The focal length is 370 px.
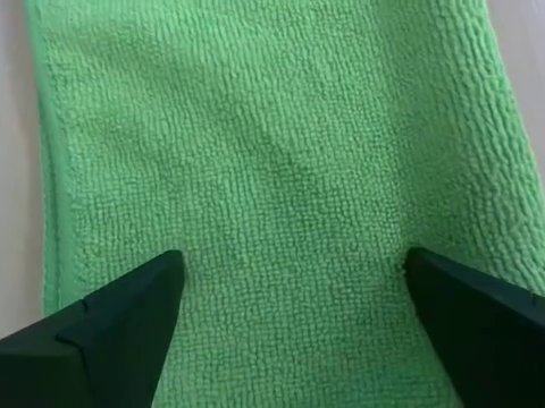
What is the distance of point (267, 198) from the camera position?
0.364 feet

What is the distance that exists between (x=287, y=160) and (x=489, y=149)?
0.184 ft

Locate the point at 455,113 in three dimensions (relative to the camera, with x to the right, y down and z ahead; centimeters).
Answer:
(5.2, -2.6, 10.5)

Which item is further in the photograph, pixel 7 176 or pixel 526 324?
pixel 7 176

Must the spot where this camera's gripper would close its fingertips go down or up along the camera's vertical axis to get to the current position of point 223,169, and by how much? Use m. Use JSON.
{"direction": "up", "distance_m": 0.029}

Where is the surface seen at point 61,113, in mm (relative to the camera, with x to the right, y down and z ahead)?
(-67, -29, 116)

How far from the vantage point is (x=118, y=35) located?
0.116 metres

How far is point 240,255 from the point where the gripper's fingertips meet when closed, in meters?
0.020

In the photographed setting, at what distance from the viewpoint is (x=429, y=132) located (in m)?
0.108

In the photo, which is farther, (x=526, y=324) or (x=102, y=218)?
(x=102, y=218)

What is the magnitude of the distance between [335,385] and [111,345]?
6.8 cm

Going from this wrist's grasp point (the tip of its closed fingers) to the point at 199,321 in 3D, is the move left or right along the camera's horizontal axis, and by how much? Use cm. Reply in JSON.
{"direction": "left", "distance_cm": 3.1}

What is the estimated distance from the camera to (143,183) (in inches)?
4.45

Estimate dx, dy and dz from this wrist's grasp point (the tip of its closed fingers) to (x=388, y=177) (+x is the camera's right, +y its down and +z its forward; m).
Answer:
(0.025, -0.027, 0.002)

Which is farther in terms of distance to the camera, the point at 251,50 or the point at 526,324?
the point at 251,50

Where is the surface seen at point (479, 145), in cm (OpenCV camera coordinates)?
(5.7, -1.6, 10.2)

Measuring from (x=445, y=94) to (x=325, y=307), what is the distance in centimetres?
7.1

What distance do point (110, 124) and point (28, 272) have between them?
0.172 ft

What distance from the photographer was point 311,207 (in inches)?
4.32

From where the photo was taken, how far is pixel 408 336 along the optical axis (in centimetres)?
10.6

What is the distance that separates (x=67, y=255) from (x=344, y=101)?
9.7cm

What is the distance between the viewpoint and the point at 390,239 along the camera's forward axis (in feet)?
0.357

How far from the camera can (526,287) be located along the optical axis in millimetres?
98

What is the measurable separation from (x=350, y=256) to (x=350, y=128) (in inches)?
1.53

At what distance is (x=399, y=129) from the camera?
11.2 centimetres
